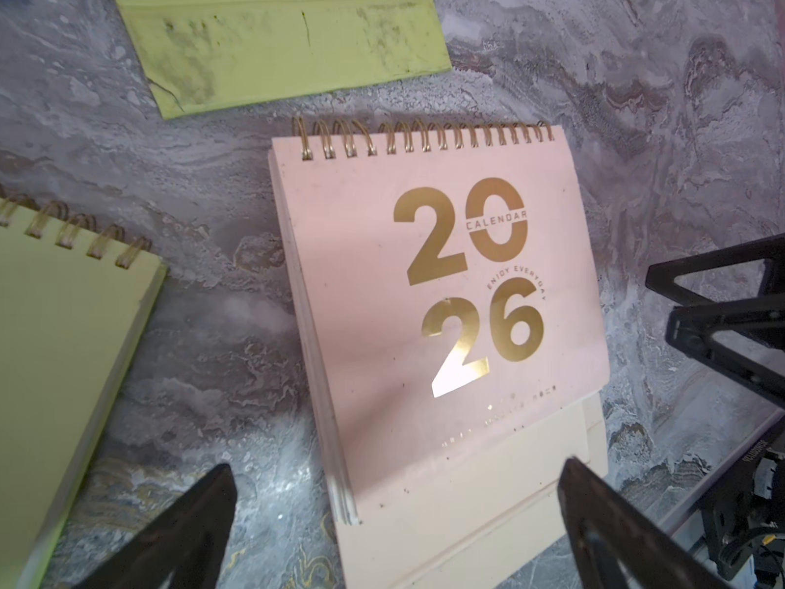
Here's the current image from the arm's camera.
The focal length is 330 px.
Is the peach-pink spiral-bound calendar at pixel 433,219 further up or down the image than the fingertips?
up

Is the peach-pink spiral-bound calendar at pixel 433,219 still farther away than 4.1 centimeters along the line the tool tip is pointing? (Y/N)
Y

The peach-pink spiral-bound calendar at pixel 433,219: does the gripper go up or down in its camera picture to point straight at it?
up

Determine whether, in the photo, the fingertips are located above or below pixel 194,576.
above

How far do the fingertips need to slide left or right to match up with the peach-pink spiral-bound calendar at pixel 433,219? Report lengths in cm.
1.5 centimeters to the right

